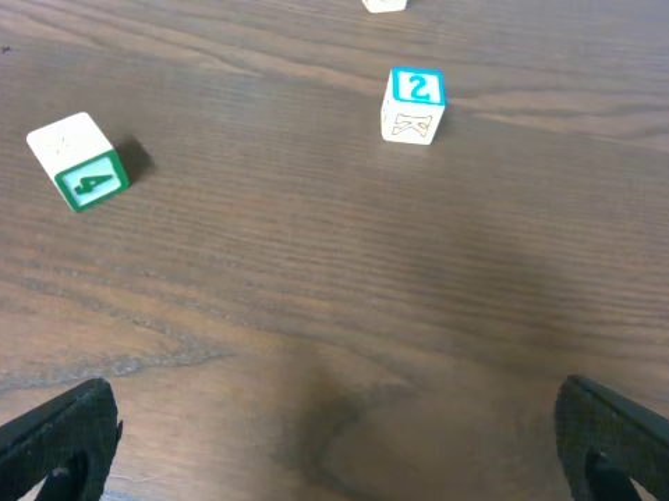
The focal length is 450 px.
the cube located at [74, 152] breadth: 3.0 cm.
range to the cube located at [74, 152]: 20.7 cm.
